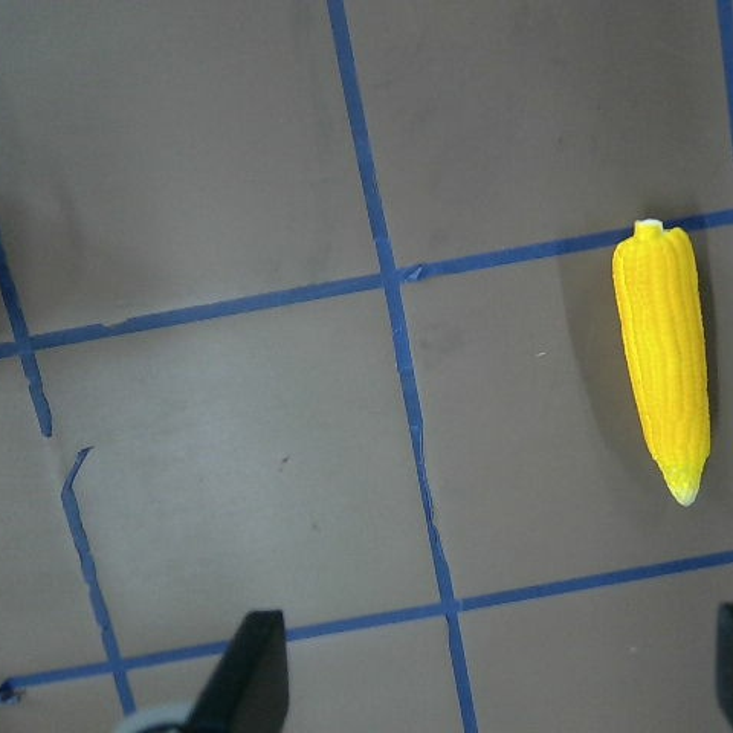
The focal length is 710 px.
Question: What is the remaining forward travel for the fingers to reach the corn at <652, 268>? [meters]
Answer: ~0.273 meters.

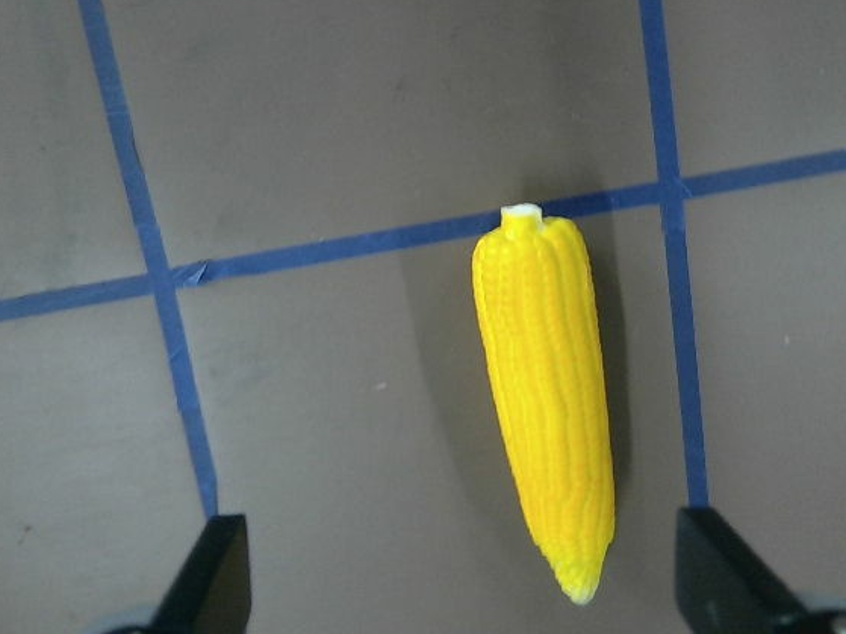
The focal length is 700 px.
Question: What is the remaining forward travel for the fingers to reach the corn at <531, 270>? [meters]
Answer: ~0.125 meters.

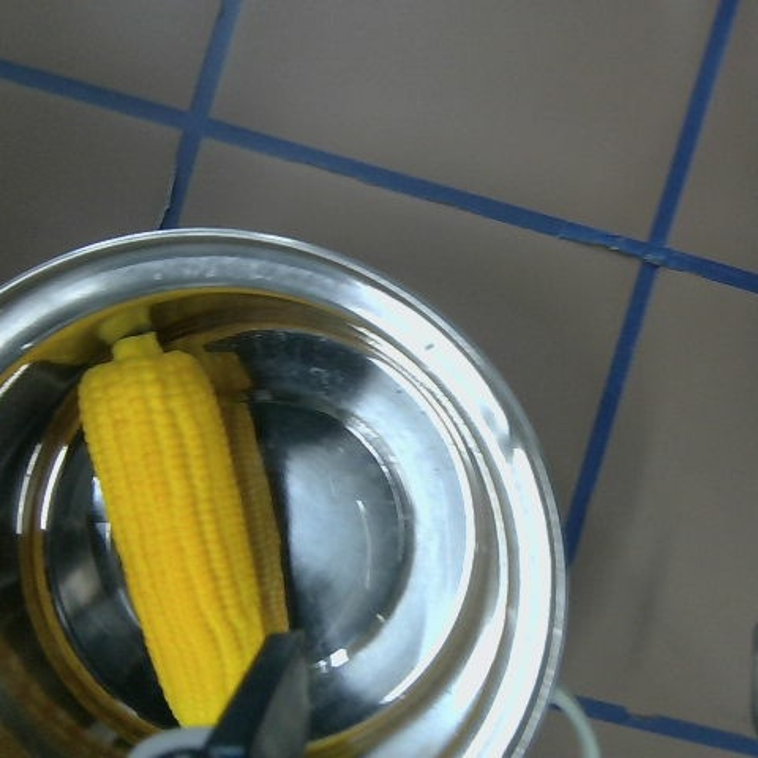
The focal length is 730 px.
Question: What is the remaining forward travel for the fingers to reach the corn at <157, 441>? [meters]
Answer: ~0.134 meters.

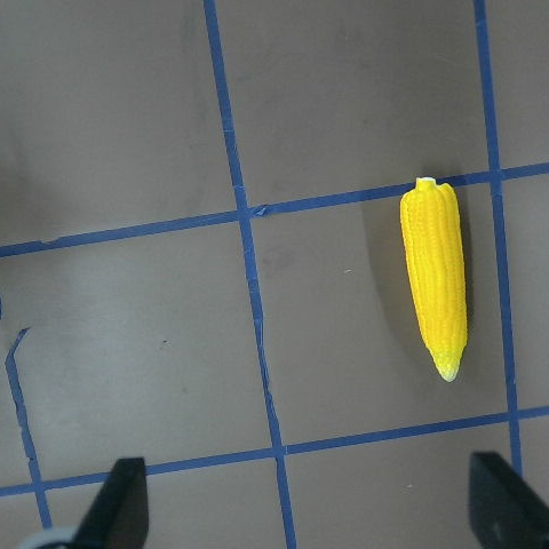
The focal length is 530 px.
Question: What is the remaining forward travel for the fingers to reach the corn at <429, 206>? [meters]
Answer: ~0.302 meters.

